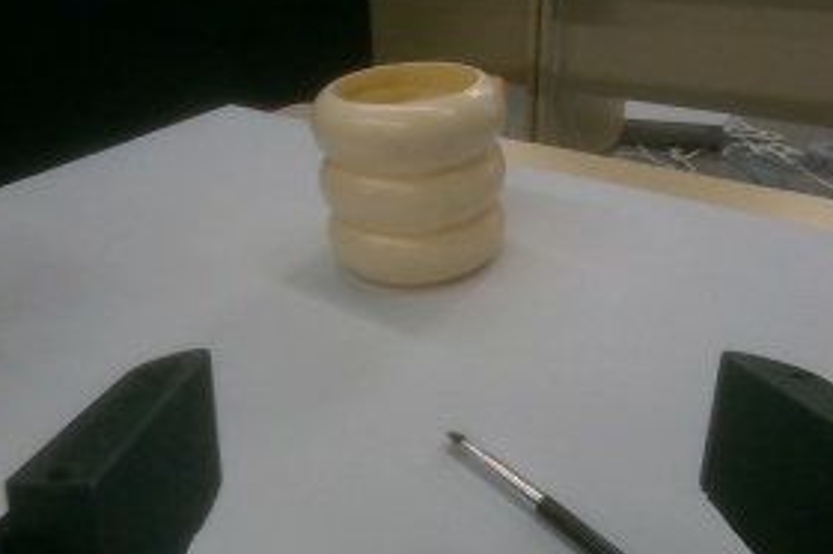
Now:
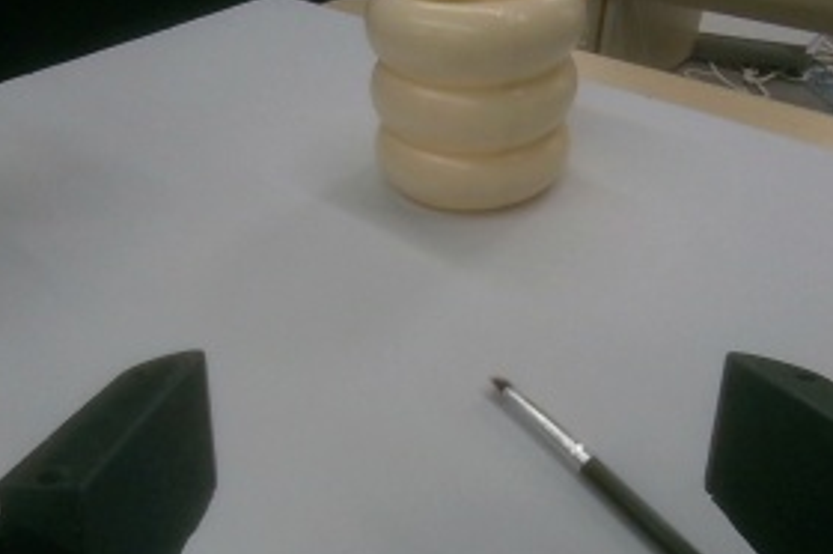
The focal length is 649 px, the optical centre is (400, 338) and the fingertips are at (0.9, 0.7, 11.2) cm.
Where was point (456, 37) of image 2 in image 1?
[393, 132]
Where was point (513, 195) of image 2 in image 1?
[457, 268]
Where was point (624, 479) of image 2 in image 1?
[577, 515]
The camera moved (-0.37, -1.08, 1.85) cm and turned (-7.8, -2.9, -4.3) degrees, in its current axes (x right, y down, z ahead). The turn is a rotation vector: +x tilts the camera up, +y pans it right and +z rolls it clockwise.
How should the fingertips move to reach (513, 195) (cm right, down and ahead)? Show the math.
Same point in image 1: (457, 268)
Lens distortion: small, but the point shifts too little to triangulate reliably
Estimated depth ≈ 32.5 cm
Right of the camera = (x − centre x) × depth / focal length = (513 − 400) × 32.5 / 649 = 5.7 cm
Down from the camera = (y − centre y) × depth / focal length = (195 − 338) × 32.5 / 649 = -7.2 cm
From the fingertips = (right, down, depth) − fingertips = (5.7, -7.2, 32.5) − (0.9, 0.7, 11.2) = (4.8, -7.9, 21.3) cm
Between the fingers? no
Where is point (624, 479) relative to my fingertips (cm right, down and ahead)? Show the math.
Same point in image 1: (577, 515)
Lens distortion: small
Corrected for the turn = (577, 515) rotated by (7.8, 2.9, 4.3) degrees = (597, 439)
Shift in y = 439 − 479 = -40 px
Pixels from centre = 439 − 338 = 101 px
Depth = (focal length × move down − pixels from centre × move ahead) / shift = (649 × (-1.08) − 101 × 1.85) / (-40) = (-700.92 − 186.85) / (-40) = -887.77 / (-40) = 22.2 cm
Right of the camera = (x − centre x) × depth / focal length = (624 − 400) × 22.2 / 649 = 7.7 cm
Down from the camera = (y − centre y) × depth / focal length = (479 − 338) × 22.2 / 649 = 4.8 cm
From the fingertips = (right, down, depth) − fingertips = (7.7, 4.8, 22.2) − (0.9, 0.7, 11.2) = (6.8, 4.1, 11.0) cm
Between the fingers? no
